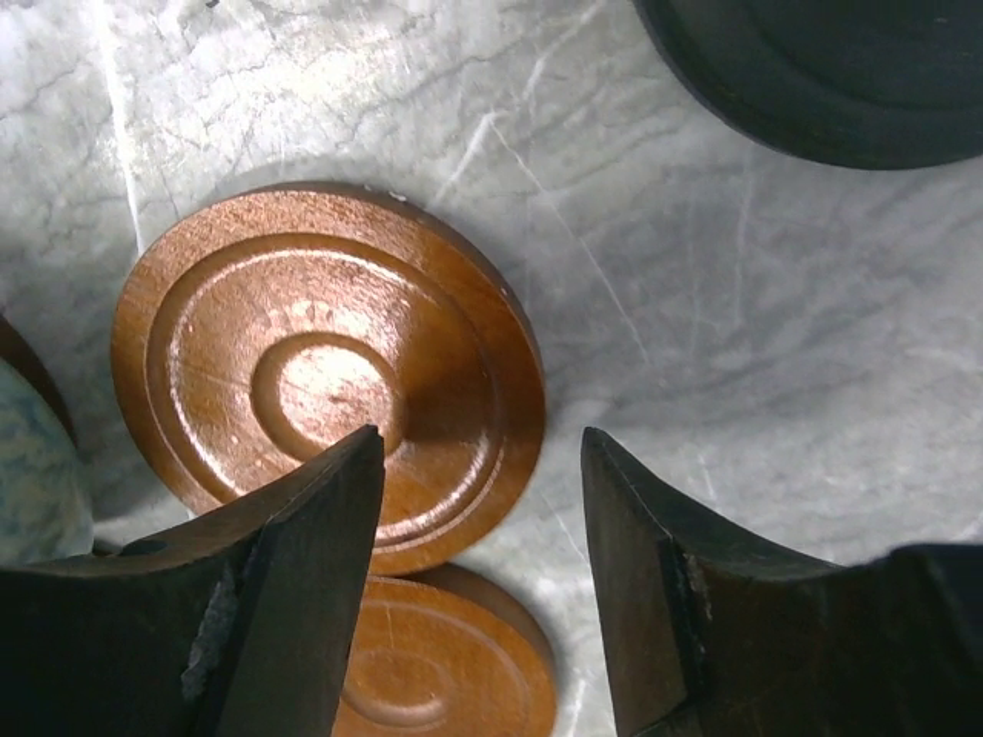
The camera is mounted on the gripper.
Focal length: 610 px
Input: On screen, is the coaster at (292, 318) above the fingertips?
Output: yep
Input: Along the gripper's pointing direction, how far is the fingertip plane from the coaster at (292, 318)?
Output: approx. 1.9 centimetres
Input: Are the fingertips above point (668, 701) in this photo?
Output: yep
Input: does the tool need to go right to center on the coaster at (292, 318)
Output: nope
